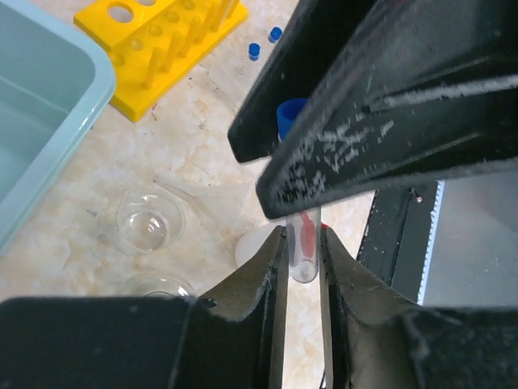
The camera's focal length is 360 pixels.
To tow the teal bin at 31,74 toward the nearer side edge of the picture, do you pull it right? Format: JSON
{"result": "no"}

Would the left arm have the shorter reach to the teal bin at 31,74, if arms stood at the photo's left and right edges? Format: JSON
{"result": "yes"}

